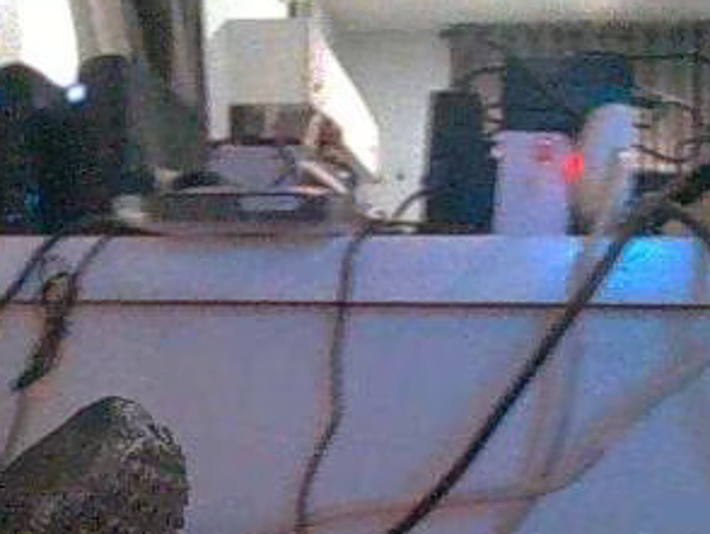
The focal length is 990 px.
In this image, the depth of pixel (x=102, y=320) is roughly 56.5 centimeters.
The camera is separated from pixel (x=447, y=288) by 52.4 centimeters.
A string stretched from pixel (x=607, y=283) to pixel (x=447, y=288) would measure 8.4 centimeters.
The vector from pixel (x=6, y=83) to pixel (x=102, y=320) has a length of 18.4 centimeters.
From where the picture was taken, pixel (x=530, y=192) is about 58.1 centimeters away.
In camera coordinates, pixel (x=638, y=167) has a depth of 53.6 centimeters.
